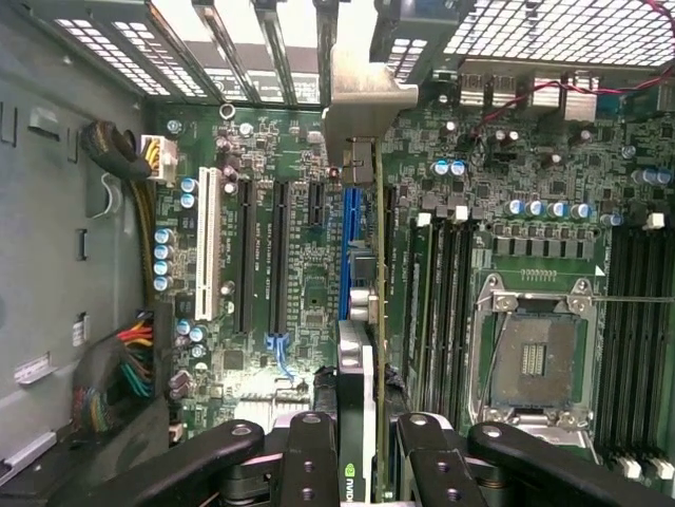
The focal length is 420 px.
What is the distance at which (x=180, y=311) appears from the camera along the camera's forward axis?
242 millimetres

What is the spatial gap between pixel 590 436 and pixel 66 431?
11.34 inches

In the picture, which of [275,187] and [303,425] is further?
[275,187]

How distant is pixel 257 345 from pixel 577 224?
0.207 metres

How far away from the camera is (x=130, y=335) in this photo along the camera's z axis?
0.208 metres

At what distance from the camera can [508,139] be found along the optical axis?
238 mm

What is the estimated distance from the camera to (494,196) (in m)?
0.248

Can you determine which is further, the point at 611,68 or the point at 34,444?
the point at 611,68

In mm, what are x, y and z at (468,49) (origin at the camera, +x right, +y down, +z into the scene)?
(64, -101, 200)

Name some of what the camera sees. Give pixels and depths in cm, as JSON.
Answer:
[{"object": "motherboard", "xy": [295, 275], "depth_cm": 24.8}, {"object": "gpu", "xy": [355, 371], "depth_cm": 13.4}]

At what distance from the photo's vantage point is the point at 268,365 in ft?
0.822

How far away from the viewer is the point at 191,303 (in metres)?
0.243

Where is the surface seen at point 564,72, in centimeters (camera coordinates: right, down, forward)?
(12.0, -9.8, 21.6)

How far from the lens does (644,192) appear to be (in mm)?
250

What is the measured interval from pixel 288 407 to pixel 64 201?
0.161m

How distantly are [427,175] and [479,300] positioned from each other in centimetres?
8.1

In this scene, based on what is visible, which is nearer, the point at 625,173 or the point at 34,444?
the point at 34,444

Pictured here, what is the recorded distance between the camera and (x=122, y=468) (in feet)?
0.586
